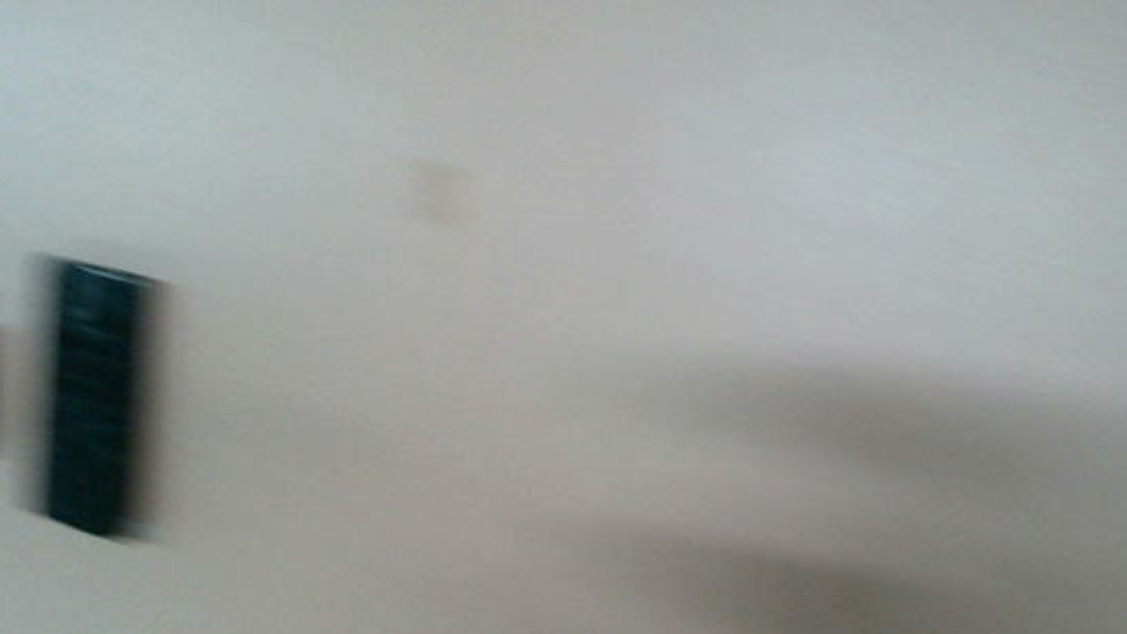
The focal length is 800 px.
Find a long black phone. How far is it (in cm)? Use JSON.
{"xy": [95, 397], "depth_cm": 46.6}
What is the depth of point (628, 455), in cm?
37.6
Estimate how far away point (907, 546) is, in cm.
34.5
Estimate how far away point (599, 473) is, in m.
0.381
